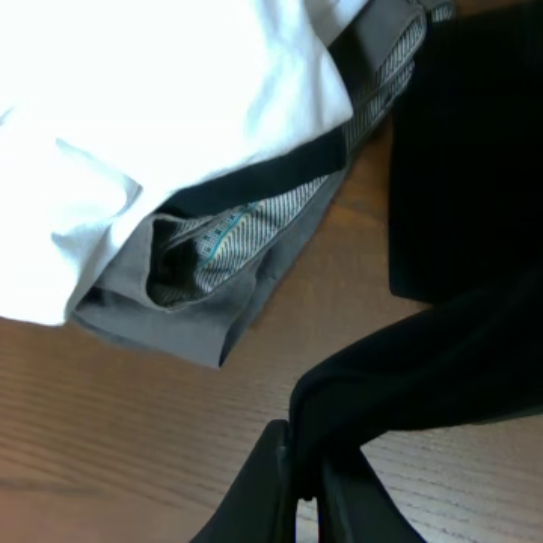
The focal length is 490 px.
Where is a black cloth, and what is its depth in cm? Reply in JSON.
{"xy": [275, 175], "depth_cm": 20.9}
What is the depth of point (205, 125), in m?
0.175
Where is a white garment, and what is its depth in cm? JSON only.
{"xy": [26, 115], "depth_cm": 16.9}
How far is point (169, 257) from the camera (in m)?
0.222
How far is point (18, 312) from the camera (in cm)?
20.0
